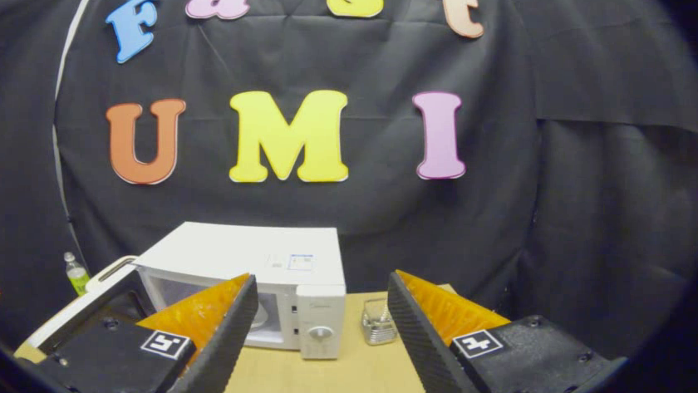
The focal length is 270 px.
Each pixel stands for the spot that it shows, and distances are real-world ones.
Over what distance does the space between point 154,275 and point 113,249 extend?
507 millimetres

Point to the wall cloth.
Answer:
[568, 201]

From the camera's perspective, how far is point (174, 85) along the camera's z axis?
612 millimetres

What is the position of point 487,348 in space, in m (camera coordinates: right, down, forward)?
(0.048, 0.058, 0.066)

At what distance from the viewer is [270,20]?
62.5cm

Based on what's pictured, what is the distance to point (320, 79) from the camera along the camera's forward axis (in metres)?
0.716

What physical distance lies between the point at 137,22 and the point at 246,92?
0.536m

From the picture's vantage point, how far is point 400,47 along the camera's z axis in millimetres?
717

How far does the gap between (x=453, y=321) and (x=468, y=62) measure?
934mm

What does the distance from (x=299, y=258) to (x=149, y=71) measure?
772mm

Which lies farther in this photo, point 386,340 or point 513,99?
point 513,99

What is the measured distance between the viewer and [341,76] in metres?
0.724

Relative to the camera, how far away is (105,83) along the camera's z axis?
0.487 m

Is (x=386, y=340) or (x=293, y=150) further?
(x=293, y=150)

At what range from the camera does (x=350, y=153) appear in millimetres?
780

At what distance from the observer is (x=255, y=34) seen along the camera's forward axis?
2.071ft

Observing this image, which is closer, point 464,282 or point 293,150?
point 293,150

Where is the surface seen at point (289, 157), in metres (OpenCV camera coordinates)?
(-0.173, -0.129, 0.756)
